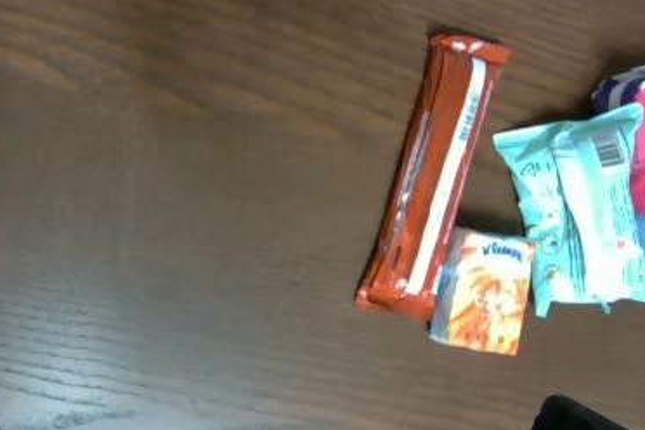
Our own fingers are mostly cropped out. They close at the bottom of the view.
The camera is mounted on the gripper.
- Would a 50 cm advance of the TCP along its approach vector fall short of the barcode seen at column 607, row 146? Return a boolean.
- false
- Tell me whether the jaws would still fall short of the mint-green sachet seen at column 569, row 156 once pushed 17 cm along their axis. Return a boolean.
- true
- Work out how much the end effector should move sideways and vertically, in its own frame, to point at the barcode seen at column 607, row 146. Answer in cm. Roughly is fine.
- 21 cm right, 3 cm down
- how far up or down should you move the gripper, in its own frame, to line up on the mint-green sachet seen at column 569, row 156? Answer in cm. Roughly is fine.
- 4 cm down
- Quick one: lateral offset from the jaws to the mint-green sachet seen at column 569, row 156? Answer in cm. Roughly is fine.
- 19 cm right
